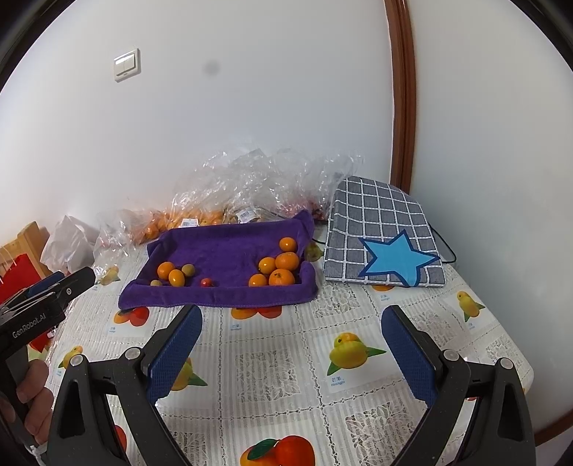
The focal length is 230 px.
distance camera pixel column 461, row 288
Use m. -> Somewhere near 0.334 m.
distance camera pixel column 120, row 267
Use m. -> Somewhere near 0.457 m.
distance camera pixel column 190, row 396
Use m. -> Somewhere near 0.219 m.
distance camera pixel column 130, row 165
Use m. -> Somewhere near 0.556 m.
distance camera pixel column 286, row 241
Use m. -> Somewhere near 0.462 m.
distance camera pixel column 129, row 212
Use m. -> Somewhere near 0.506 m.
